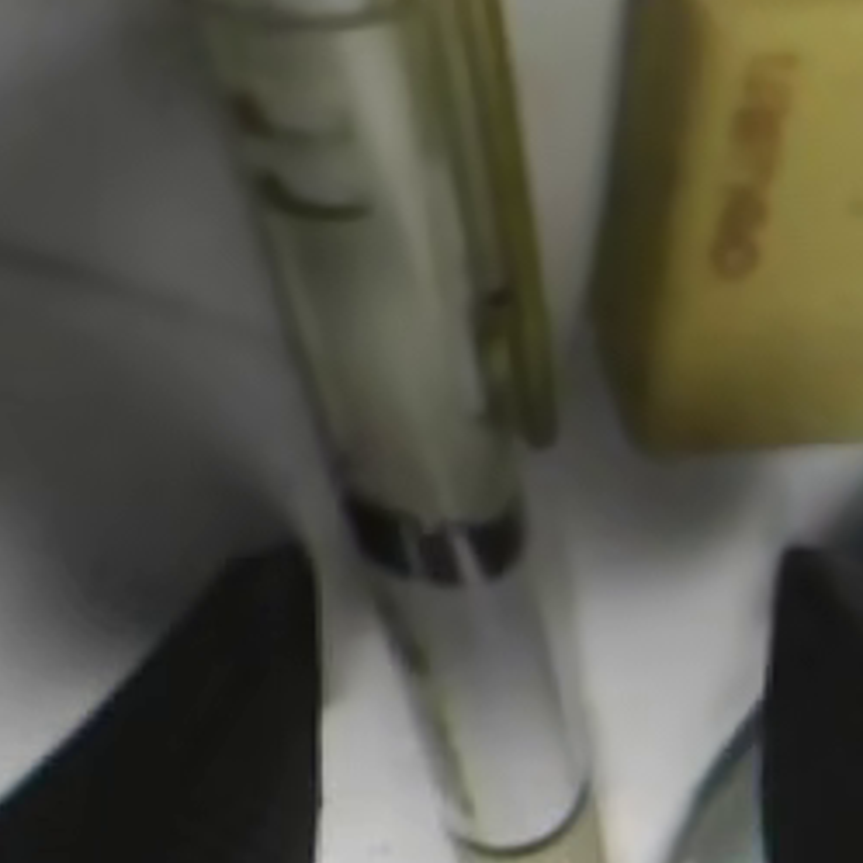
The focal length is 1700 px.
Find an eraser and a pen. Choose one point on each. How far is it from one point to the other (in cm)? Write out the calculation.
Eraser: pixel (833, 157), depth ≈ 8.7 cm
Pen: pixel (389, 452), depth ≈ 9.9 cm
Difference across the image ≈ 2.9 cm
Depth difference = 9.9 - 8.7 = 1.2 cm
Total distance = sqrt(difference across the image^2 + depth difference^2) = sqrt(2.9^2 + 1.2^2) = 3.1 cm
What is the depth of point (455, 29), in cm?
8.5
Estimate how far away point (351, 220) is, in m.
0.088
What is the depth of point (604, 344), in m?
0.105
